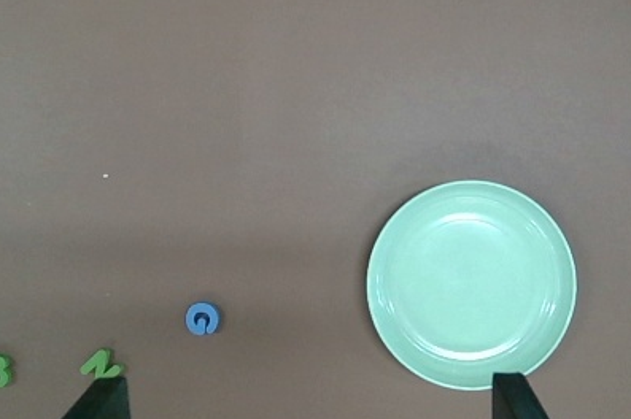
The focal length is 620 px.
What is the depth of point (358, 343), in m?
0.60
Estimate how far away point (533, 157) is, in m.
0.60
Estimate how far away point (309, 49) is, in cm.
60.9
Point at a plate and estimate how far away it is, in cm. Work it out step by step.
Location: (469, 278)
Edges: (367, 285), (576, 285)
Size in the image = 576 - 367 = 209 px
Physical size ~ 19.7 cm
Depth = focal length * physical size / size in the image = 620 * 19.7 / 209 = 58.4 cm
